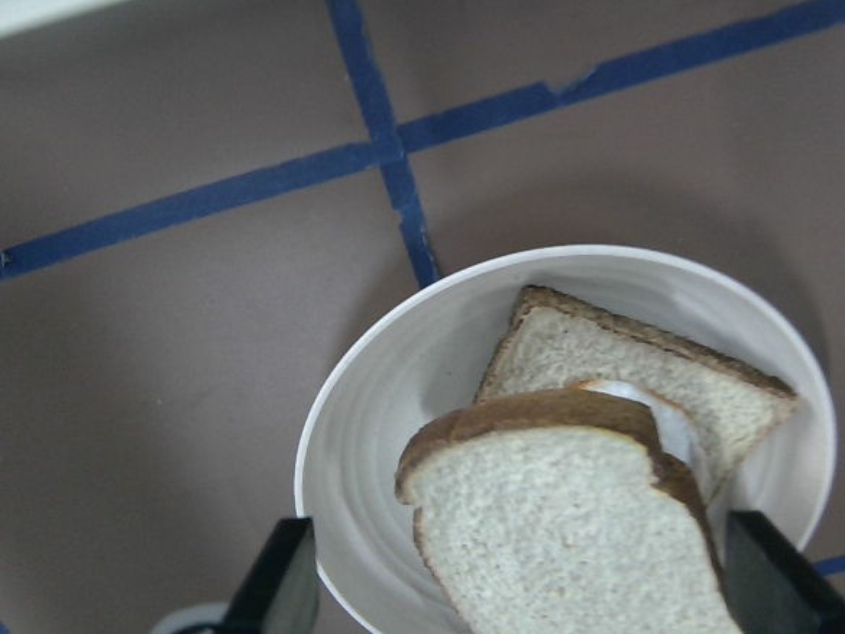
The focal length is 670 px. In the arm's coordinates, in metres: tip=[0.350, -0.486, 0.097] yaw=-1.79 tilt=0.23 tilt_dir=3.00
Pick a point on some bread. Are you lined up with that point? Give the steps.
Bread: pixel (565, 518)
Going straight down, the gripper lands at: (500, 415)
Offset right in the picture ≈ 0.021 m
Offset up in the picture ≈ -0.038 m
Picture right, in the arm's axes = (cos(yaw), sin(yaw)) = (cos(-1.79), sin(-1.79)) = (-0.217, -0.976)
Picture up, in the arm's axes = (-sin(yaw), cos(yaw)) = (0.976, -0.217)
Move = offset right × picture right + offset up × picture up = 0.021 × (-0.217, -0.976) + (-0.038) × (0.976, -0.217) = (-0.042, -0.012) m
Goal = tip + move = (0.350, -0.486) + (-0.042, -0.012) = (0.308, -0.498) m
Length of the move = √((-0.042)² + (-0.012)²) = 0.044 m
Lined up (within 0.02 m)? 0.044 ≥ 0.02, so no
